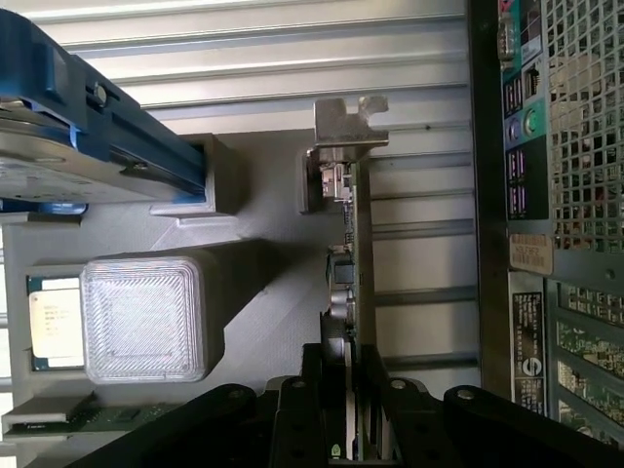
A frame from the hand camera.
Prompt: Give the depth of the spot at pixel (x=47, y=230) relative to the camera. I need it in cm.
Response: It's about 22.5 cm away.

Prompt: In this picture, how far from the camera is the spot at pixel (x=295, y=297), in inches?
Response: That's 8.8 in.

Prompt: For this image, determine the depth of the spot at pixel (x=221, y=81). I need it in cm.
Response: It's 22.8 cm away.

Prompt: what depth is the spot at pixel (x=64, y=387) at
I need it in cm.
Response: Estimated at 22.2 cm.

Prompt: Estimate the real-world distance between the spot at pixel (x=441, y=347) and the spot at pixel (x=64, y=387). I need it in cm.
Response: My estimate is 22.2 cm.

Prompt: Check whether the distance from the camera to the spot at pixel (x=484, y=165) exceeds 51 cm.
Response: No.

